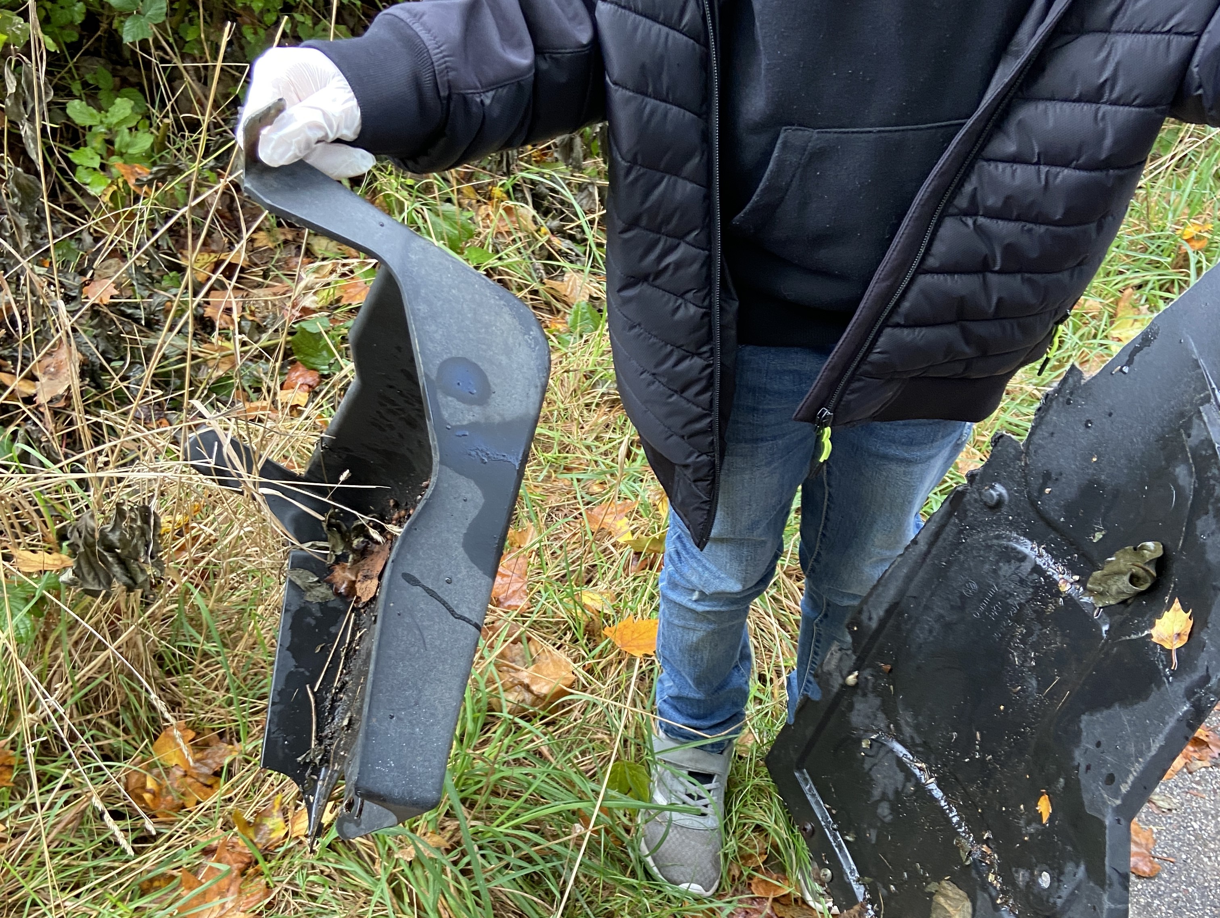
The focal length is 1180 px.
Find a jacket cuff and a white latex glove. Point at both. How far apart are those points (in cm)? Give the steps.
Jacket cuff: at (389, 86), depth ≈ 90.6 cm
White latex glove: at (305, 112), depth ≈ 88.2 cm
Offset in the image plane ≈ 6.4 cm
Depth offset = 90.6 − 88.2 = 2.4 cm
Total distance = √(offset in the image plane² + depth offset²) = √(6.4² + 2.4²) = 6.8 cm
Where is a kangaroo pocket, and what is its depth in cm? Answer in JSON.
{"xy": [840, 194], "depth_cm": 101.1}
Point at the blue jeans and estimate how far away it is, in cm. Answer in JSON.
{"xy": [752, 540], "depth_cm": 123.7}
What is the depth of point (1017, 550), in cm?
109.3
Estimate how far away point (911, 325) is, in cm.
102.5
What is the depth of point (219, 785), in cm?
149.1
